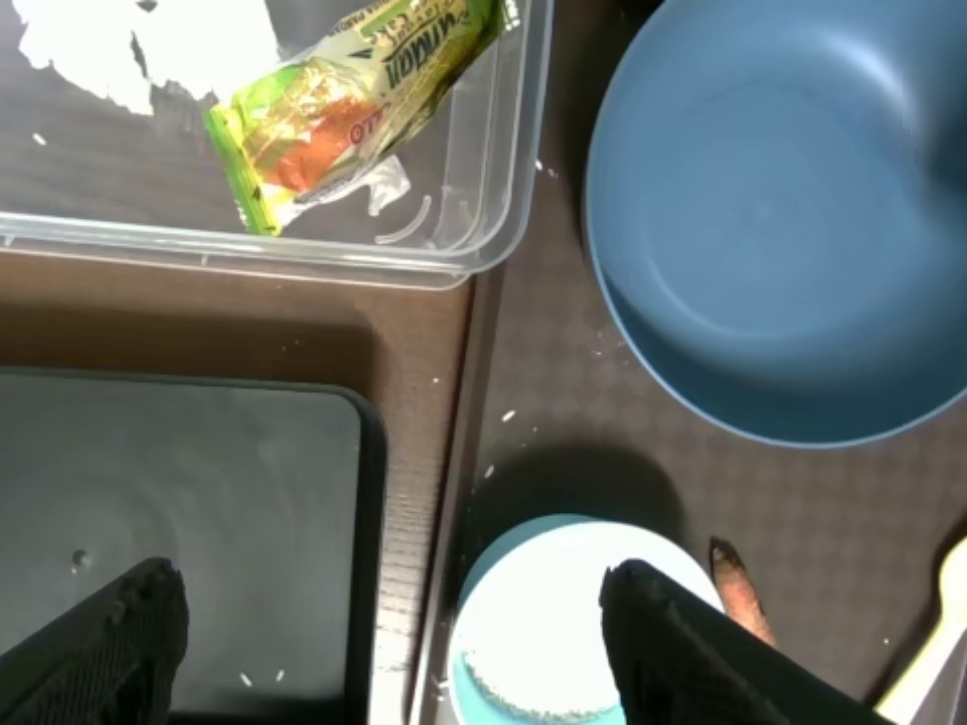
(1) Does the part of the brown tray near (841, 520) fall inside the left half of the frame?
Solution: no
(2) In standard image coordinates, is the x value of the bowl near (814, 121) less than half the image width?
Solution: no
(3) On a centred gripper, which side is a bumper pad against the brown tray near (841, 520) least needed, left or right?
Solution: left
